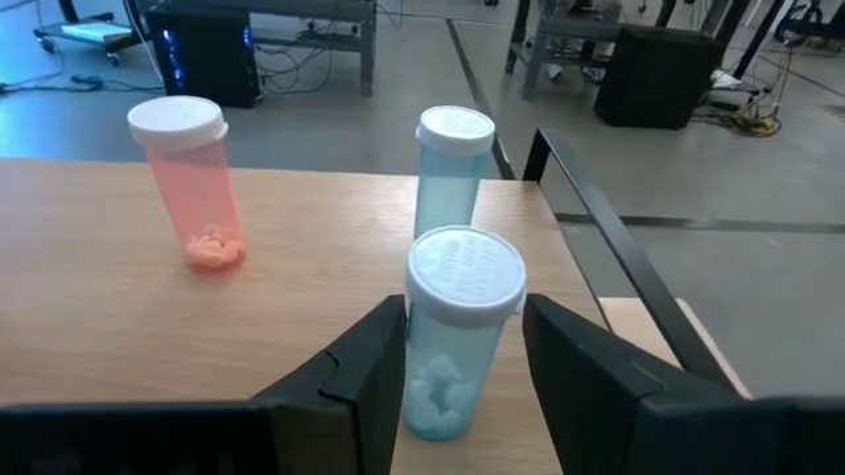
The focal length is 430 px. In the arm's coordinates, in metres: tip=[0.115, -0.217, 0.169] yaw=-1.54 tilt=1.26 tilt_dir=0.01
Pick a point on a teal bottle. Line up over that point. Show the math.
Teal bottle: pixel (454, 329)
Spot straight below the gripper: (472, 311)
Gap right in the image ≈ -0.006 m
Gap up in the image ≈ -0.014 m
Image right, in the arm's axes = (cos(yaw), sin(yaw)) = (cos(-1.54), sin(-1.54)) = (0.031, -1.000)
Image up, in the arm's axes = (-sin(yaw), cos(yaw)) = (1.000, 0.031)
Move = gap right × image right + gap up × image up = -0.006 × (0.031, -1.000) + (-0.014) × (1.000, 0.031) = (-0.014, 0.006) m
Target = tip + move = (0.115, -0.217) + (-0.014, 0.006) = (0.101, -0.211) m
Length of the move = √((-0.014)² + 0.006²) = 0.015 m
Already lined up (within 0.02 m)? 0.015 < 0.02, so yes
